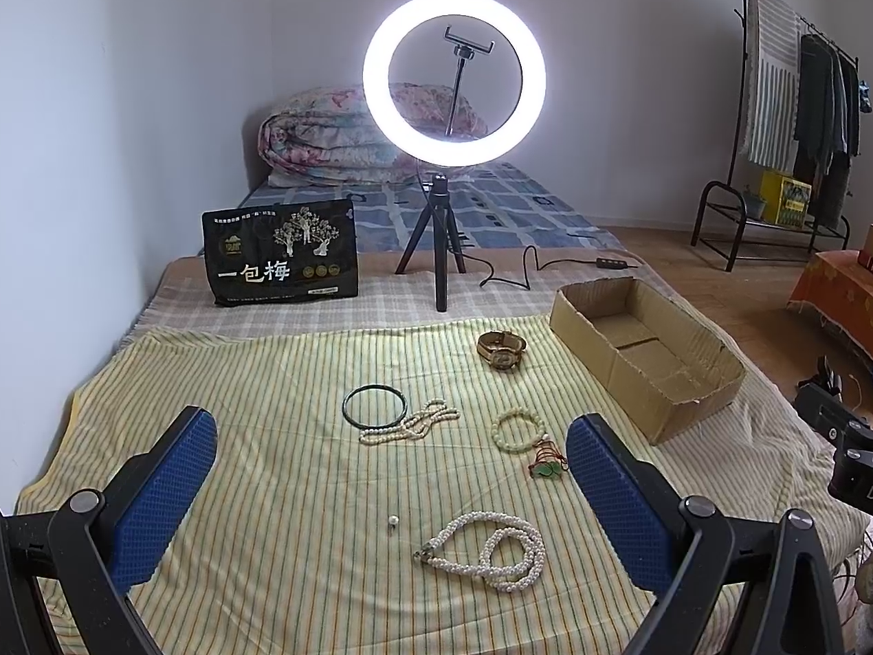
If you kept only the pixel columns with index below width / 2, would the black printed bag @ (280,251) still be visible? yes
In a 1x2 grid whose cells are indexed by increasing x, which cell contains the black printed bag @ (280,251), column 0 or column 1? column 0
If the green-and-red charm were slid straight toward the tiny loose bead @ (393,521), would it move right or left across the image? left
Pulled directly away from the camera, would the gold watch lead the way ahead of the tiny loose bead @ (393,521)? yes
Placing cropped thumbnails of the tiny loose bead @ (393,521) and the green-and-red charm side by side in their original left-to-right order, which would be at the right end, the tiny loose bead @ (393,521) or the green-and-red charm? the green-and-red charm
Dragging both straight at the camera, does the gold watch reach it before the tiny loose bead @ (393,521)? no
